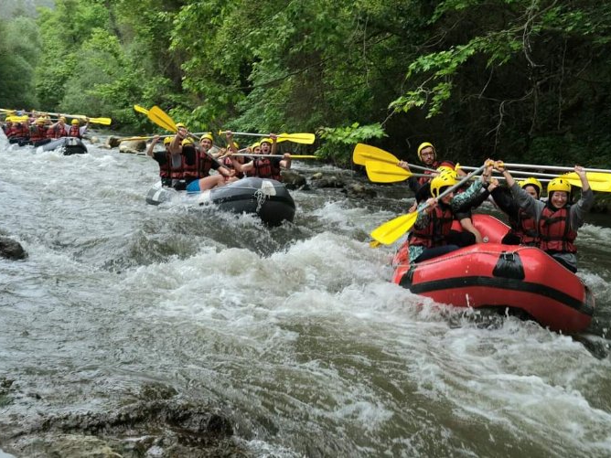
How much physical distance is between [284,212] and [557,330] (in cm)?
432

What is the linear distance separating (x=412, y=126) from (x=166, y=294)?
948cm

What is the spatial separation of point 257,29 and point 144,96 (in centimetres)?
1249

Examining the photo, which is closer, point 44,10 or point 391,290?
point 391,290

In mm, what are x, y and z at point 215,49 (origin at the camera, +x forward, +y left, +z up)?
(10682, 1586, 3159)

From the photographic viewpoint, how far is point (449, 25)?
1071 cm

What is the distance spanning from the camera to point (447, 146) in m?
12.9

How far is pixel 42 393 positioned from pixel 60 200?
22.4 ft

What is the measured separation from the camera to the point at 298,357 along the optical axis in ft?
12.6

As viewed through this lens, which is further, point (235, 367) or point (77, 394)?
point (235, 367)

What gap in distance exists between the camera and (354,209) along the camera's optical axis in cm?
1017

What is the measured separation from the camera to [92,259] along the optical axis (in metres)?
6.08

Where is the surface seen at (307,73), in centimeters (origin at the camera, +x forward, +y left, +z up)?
(1146, -4, 295)

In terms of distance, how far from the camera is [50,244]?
21.3ft

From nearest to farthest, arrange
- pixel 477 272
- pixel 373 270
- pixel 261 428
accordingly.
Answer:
pixel 261 428 → pixel 477 272 → pixel 373 270

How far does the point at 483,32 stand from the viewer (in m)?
10.2

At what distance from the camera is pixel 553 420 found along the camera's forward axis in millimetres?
3217

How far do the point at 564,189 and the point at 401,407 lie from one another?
2715 millimetres

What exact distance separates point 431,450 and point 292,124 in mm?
9978

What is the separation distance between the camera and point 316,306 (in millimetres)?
4941

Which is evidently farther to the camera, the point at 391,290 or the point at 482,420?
the point at 391,290

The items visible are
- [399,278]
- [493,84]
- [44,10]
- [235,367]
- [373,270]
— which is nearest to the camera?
[235,367]

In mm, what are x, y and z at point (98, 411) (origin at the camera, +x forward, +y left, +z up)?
(2709, 921, -813)
